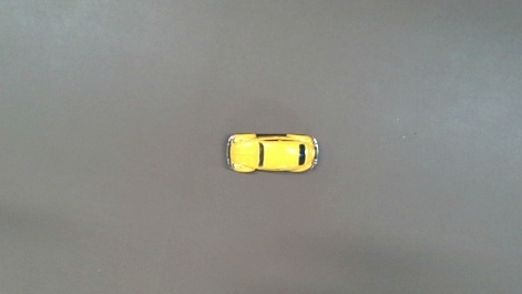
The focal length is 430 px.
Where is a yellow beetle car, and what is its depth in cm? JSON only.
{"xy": [252, 152], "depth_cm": 52.3}
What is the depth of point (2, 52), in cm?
53.7
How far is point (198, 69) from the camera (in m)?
0.54
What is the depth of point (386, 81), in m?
0.53
